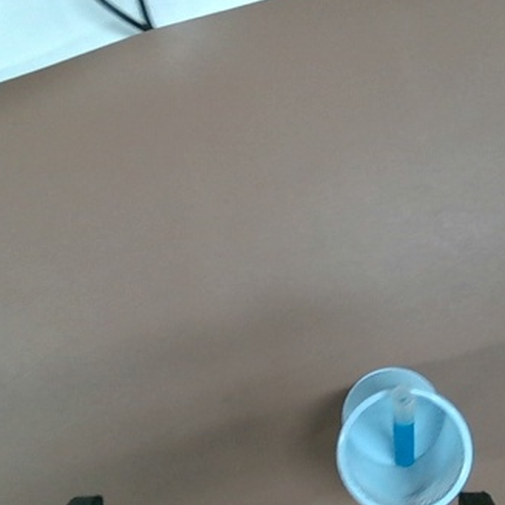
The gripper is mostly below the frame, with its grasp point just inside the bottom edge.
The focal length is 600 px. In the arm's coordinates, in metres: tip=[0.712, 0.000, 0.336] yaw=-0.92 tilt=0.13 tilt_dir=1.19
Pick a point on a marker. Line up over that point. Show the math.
Marker: pixel (405, 436)
Spot straight below the gripper: (333, 354)
Gap right in the image ≈ 0.055 m
Gap up in the image ≈ -0.052 m
Image right, in the arm's axes = (cos(yaw), sin(yaw)) = (cos(-0.92), sin(-0.92)) = (0.606, -0.796)
Image up, in the arm's axes = (-sin(yaw), cos(yaw)) = (0.796, 0.606)
Move = gap right × image right + gap up × image up = 0.055 × (0.606, -0.796) + (-0.052) × (0.796, 0.606) = (-0.008, -0.075) m
New position = tip + move = (0.712, 0.000) + (-0.008, -0.075) = (0.704, -0.075) m
Distance to move = √((-0.008)² + (-0.075)²) = 0.075 m
Already lined up (within 0.02 m)? 0.075 ≥ 0.02, so no
